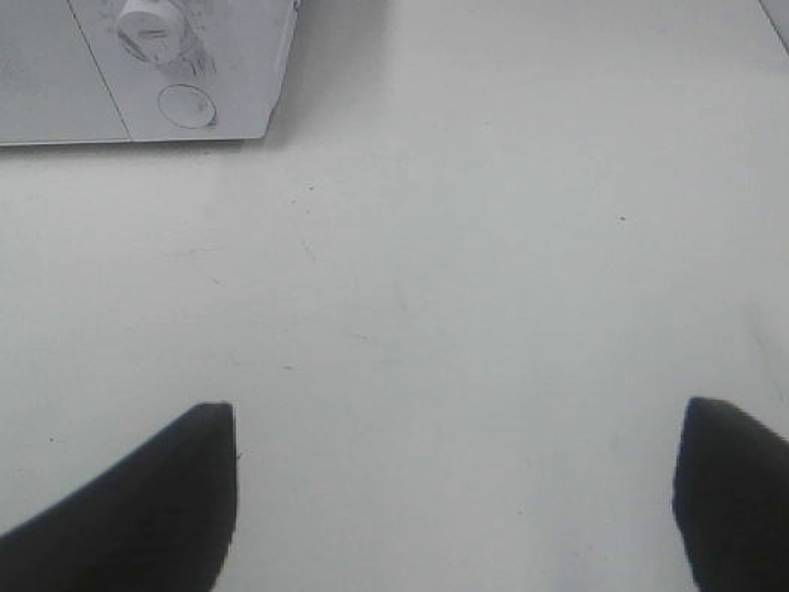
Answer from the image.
1. Looking at the image, does the microwave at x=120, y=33 sit to the right of the end effector?
A: No
B: Yes
A
2. Where does the microwave lie vertically with respect to the gripper's line of approach, according to the wrist camera?
A: up by 3.8 cm
B: down by 3.8 cm
A
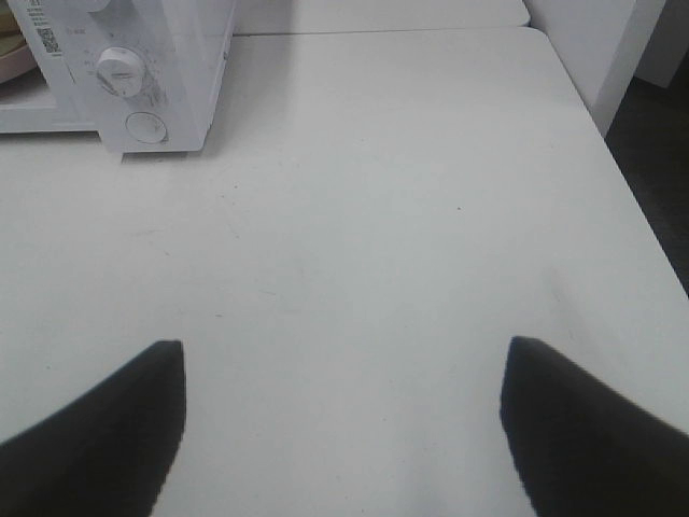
3. Looking at the image, does the microwave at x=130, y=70 sit to the right of the end effector?
A: No
B: Yes
A
4. Where does the microwave lie vertically with respect to the gripper's line of approach, according to the wrist camera?
A: down by 4.2 cm
B: up by 4.2 cm
B
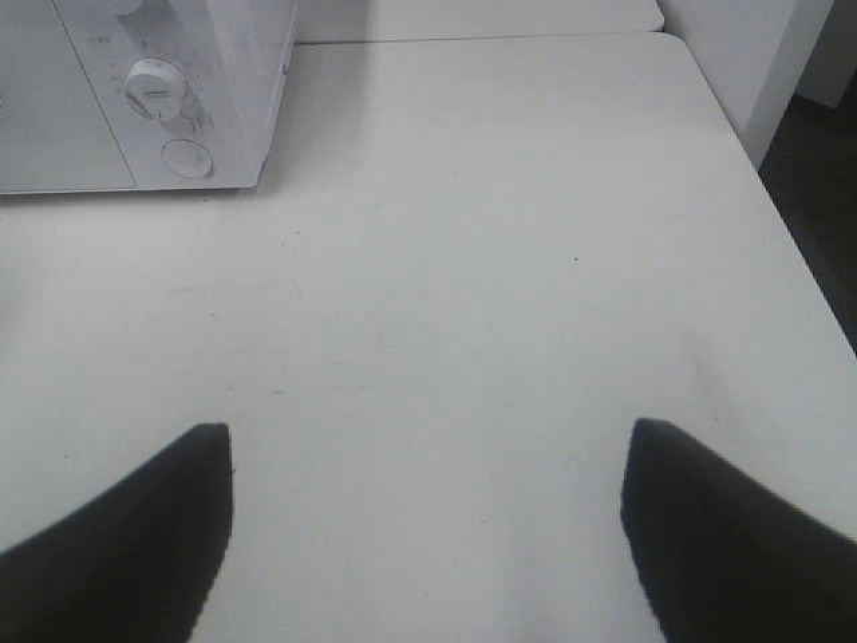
5. Looking at the image, does the microwave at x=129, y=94 sit to the right of the end effector?
A: Yes
B: No
B
6. Where does the microwave lie vertically with respect to the gripper's line of approach, according to the wrist camera?
A: up by 3.8 cm
B: down by 3.8 cm
A
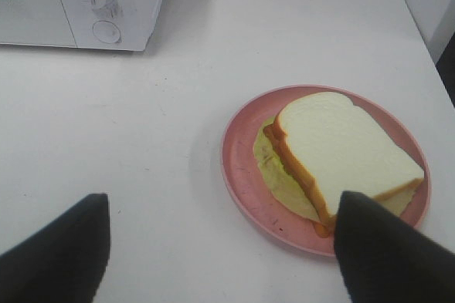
7. Looking at the image, does the pink plate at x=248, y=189 sit to the right of the end effector?
A: No
B: Yes
B
